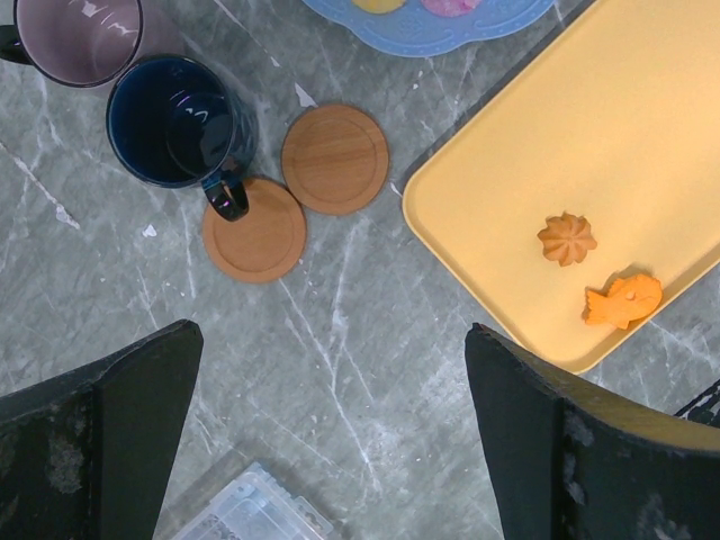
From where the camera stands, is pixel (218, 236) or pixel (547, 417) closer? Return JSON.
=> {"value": "pixel (547, 417)"}
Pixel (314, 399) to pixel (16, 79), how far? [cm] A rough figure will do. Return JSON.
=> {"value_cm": 38}
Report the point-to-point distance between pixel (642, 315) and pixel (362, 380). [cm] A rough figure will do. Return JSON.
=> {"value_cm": 24}
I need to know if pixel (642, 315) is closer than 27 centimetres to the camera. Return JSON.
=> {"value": false}
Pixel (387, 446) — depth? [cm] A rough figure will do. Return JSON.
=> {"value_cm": 44}
